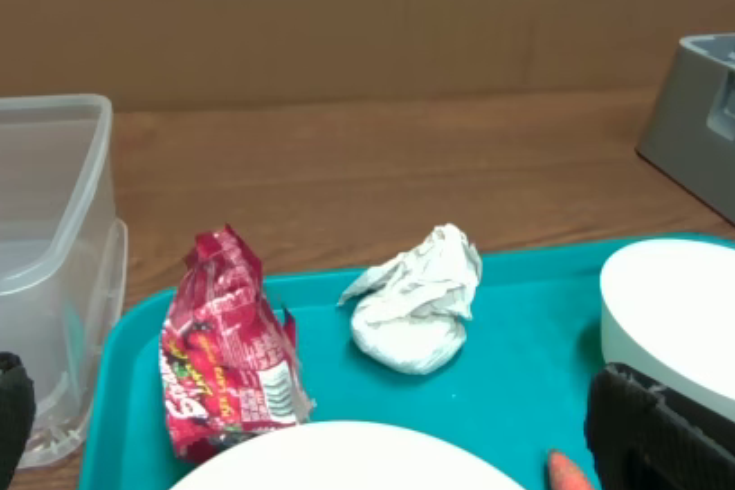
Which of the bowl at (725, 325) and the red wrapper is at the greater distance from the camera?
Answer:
The bowl is more distant.
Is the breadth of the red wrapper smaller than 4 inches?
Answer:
yes
